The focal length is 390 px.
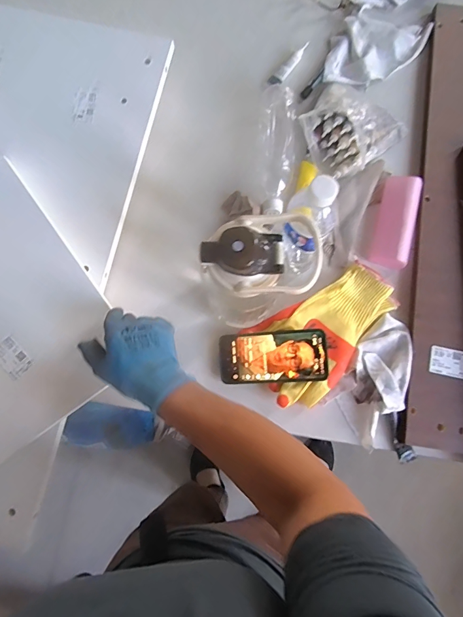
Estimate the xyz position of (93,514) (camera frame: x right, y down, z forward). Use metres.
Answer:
(-0.438, 0.654, 1.232)

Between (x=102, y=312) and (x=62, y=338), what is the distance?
0.221 feet

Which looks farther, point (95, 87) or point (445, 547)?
point (445, 547)

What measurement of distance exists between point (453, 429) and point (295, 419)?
9.16 inches

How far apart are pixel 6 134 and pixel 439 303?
0.757 meters

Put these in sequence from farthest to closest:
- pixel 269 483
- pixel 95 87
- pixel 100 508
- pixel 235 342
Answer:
pixel 100 508 > pixel 95 87 > pixel 235 342 > pixel 269 483

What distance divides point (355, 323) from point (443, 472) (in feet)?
3.351

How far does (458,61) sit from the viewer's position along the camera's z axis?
0.708m

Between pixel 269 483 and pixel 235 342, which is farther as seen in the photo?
pixel 235 342

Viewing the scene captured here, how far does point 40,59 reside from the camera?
654 millimetres

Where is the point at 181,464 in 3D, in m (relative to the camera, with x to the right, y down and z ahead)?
(-0.164, 0.512, 1.271)

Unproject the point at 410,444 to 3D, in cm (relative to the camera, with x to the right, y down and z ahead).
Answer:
(26.7, 20.3, 57.9)

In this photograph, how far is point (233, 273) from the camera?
412 mm

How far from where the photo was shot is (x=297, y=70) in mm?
708

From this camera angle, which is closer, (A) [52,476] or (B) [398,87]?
(B) [398,87]

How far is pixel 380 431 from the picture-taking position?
578mm

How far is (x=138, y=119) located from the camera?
658 millimetres

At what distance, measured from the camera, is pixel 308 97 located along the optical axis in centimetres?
70.2

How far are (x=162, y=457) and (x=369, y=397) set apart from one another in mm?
883

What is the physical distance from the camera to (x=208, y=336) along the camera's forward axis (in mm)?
620

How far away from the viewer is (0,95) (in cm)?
65.5

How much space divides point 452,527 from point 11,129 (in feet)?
5.479

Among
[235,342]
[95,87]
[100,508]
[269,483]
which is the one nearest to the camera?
[269,483]
